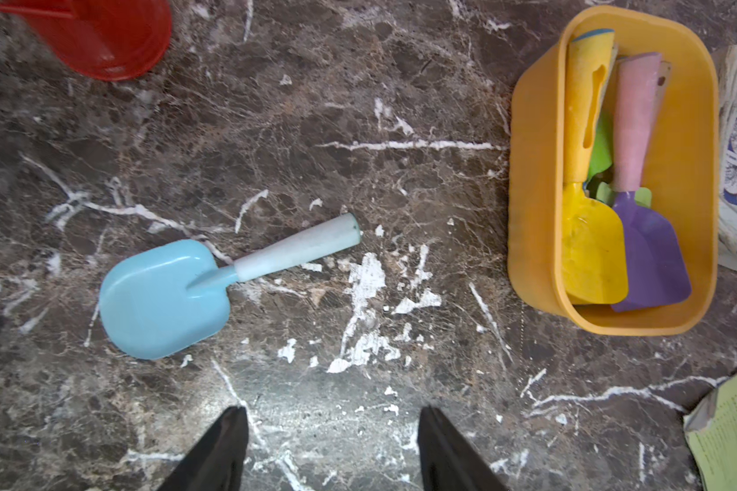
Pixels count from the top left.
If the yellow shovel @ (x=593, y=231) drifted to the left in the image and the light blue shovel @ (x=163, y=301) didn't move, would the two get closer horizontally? yes
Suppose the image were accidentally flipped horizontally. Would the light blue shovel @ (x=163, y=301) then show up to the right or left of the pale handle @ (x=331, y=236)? right
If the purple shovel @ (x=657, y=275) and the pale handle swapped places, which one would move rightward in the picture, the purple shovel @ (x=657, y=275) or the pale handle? the pale handle
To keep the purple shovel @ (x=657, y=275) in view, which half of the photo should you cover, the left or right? left
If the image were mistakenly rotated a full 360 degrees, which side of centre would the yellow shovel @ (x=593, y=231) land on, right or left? right
